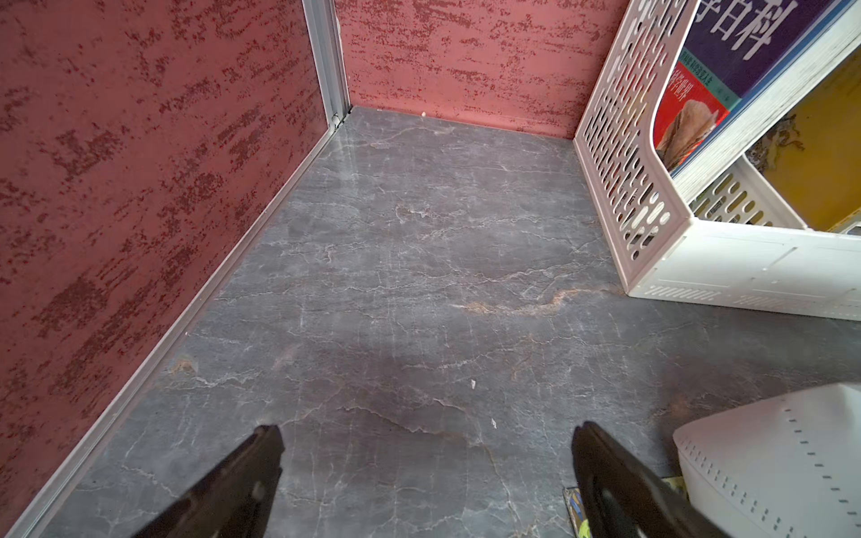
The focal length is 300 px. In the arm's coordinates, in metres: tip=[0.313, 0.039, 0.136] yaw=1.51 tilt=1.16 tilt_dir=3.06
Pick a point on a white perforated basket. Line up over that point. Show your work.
White perforated basket: pixel (686, 258)
Spot straight below the gripper: (418, 486)
Offset right in the image ≈ 0.211 m
Offset up in the image ≈ 0.136 m
Image right, in the arm's axes = (cos(yaw), sin(yaw)) = (cos(1.51), sin(1.51)) = (0.061, 0.998)
Image up, in the arm's axes = (-sin(yaw), cos(yaw)) = (-0.998, 0.061)
Move = offset right × image right + offset up × image up = 0.211 × (0.061, 0.998) + 0.136 × (-0.998, 0.061) = (-0.123, 0.219) m
Target = tip + move = (0.313, 0.039) + (-0.123, 0.219) = (0.190, 0.258) m
Length of the move = √((-0.123)² + 0.219²) = 0.251 m
Lined up before the move (within 0.02 m)? 0.251 ≥ 0.02, so no
